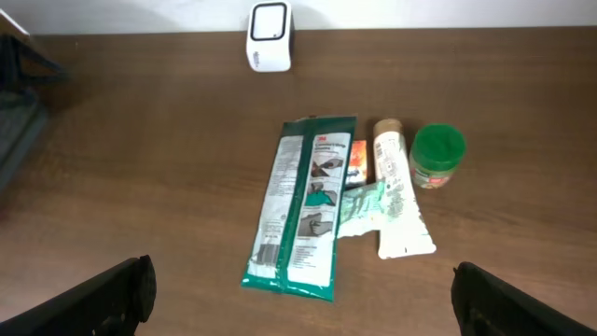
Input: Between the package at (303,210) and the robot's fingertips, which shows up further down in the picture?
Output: the robot's fingertips
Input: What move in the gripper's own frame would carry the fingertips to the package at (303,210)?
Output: right: 0.4 in / down: 6.9 in / forward: 12.3 in
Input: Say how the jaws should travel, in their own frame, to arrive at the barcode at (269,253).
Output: left: 1.6 in / down: 8.8 in / forward: 10.8 in
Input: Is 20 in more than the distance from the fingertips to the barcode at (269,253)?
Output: yes
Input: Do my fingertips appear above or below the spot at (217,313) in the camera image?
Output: above
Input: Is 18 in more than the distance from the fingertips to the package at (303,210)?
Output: yes
